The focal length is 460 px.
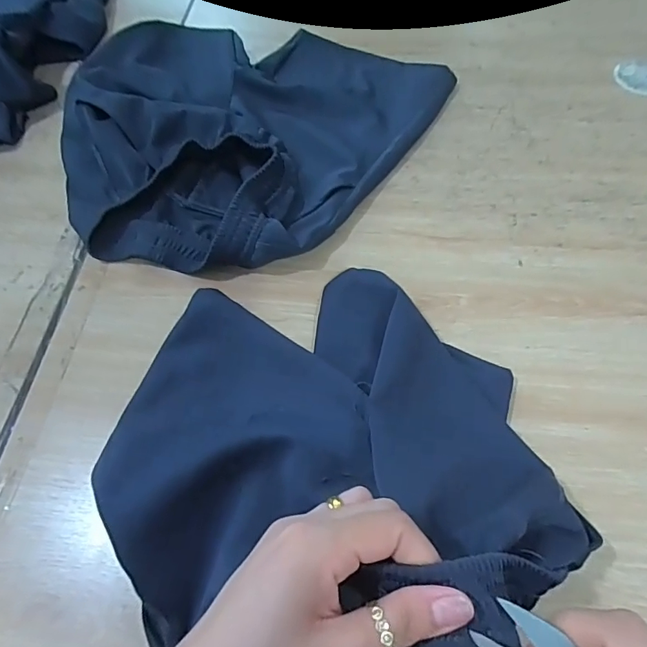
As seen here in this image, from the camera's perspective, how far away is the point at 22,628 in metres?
0.318

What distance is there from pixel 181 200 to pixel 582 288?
0.396m

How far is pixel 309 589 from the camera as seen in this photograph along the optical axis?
17.3 cm

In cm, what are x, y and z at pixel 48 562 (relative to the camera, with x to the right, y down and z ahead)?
(-19.7, 17.2, 33.4)

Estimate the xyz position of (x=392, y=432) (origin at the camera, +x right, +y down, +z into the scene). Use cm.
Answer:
(4.6, 7.3, 31.0)

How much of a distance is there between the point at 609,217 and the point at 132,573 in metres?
0.510

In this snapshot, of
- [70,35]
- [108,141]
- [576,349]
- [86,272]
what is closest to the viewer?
[576,349]

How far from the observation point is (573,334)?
0.399 m

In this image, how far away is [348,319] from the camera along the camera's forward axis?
15.46 inches

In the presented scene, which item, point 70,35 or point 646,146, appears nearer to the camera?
point 646,146

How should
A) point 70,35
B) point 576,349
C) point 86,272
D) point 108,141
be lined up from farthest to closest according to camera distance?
point 70,35 > point 108,141 > point 86,272 > point 576,349

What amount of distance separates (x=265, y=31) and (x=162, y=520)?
639mm

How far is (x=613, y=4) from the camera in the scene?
0.641 meters

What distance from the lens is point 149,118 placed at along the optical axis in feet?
1.634

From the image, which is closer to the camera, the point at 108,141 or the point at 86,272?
the point at 86,272

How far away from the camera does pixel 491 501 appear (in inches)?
9.95

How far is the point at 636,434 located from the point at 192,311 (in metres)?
0.371

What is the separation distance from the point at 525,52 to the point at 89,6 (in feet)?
1.899

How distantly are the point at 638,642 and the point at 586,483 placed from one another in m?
0.205

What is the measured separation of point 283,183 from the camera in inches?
18.03

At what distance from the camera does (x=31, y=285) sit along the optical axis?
449mm

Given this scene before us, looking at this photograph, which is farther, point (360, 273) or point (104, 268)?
point (104, 268)

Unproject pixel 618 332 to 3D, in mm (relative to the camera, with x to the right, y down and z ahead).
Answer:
(253, 7, 399)
